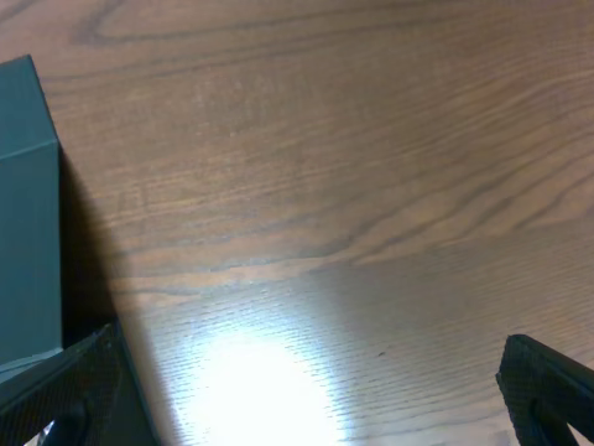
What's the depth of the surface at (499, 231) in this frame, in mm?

Roughly 351 millimeters from the viewpoint.

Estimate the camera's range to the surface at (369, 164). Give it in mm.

Its depth is about 350 millimeters.

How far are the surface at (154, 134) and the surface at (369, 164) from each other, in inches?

It's about 7.5 inches.

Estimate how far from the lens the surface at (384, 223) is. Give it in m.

0.354 meters from the camera.

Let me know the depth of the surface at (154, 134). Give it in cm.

Somewhere near 35.5 centimeters.

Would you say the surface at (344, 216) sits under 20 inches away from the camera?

yes

